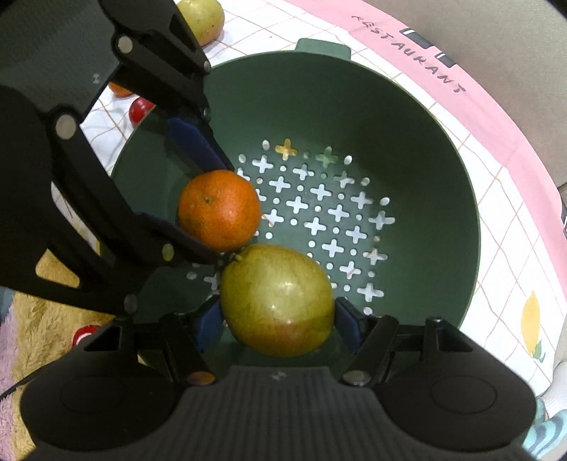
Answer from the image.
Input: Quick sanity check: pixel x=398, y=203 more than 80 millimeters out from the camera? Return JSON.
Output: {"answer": true}
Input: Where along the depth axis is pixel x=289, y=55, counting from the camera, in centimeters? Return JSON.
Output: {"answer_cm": 12.3}
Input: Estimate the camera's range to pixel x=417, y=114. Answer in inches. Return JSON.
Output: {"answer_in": 4.7}
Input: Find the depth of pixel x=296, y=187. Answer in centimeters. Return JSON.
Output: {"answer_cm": 19.5}
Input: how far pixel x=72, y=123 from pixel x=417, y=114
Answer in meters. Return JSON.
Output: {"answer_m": 0.154}
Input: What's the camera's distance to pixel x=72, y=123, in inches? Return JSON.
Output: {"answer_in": 2.0}
